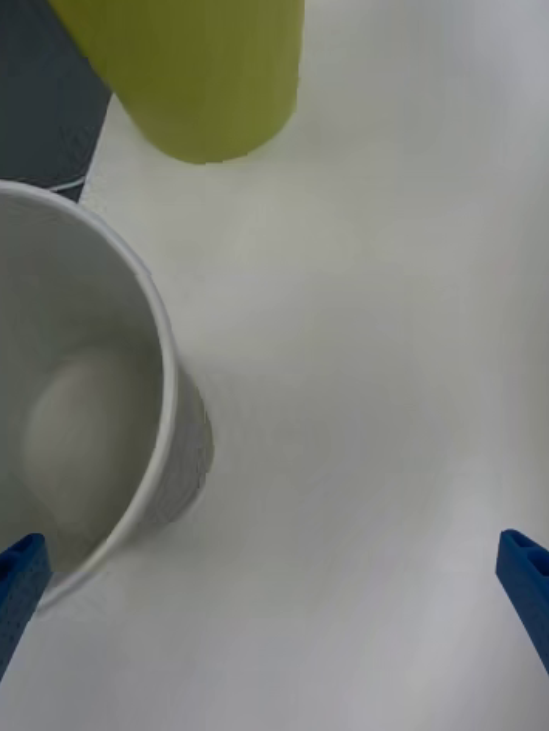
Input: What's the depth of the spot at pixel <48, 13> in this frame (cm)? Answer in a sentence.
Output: The range from the camera to the spot at pixel <48, 13> is 153.7 cm.
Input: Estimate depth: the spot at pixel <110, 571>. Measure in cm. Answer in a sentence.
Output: The spot at pixel <110, 571> is at a depth of 46.3 cm.
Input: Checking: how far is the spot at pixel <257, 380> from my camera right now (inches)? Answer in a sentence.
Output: Seen from the camera, the spot at pixel <257, 380> lies at a depth of 19.3 in.
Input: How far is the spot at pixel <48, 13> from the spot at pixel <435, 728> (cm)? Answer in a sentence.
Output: The straight-line distance between the spot at pixel <48, 13> and the spot at pixel <435, 728> is 173.9 cm.
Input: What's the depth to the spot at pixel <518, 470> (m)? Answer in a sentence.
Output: Along the camera's viewing axis, the spot at pixel <518, 470> is 0.459 m out.
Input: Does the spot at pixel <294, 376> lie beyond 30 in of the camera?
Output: no
